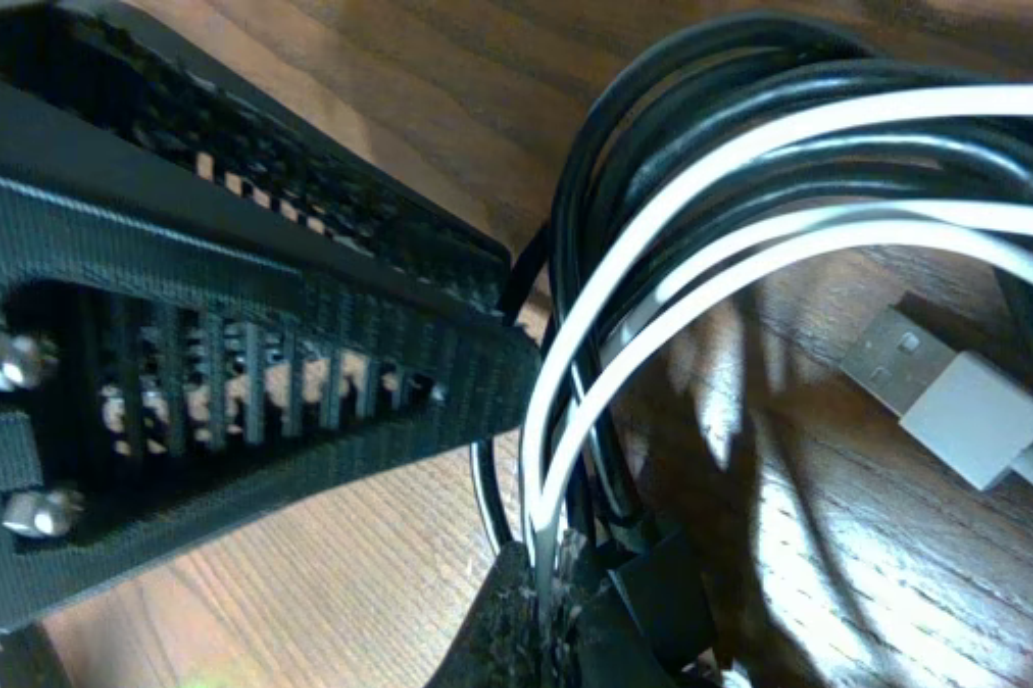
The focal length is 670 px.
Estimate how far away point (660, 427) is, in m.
0.12
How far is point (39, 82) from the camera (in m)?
0.09
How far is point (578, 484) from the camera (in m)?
0.10
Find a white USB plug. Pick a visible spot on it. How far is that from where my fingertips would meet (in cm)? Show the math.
Where the fingertips would meet: pixel (527, 608), depth ~ 9.5 cm
White USB plug: pixel (976, 419), depth ~ 8.8 cm
Ahead = object depth - fingertip depth = 8.8 - 9.5 = -0.7 cm
Right of the fingertips ~ 6.0 cm
Down from the fingertips ~ -2.7 cm
Straight-line distance = sqrt(ahead**2 + right**2 + down**2) = sqrt((-0.7)**2 + 6.0**2 + (-2.7)**2) = 6.6 cm
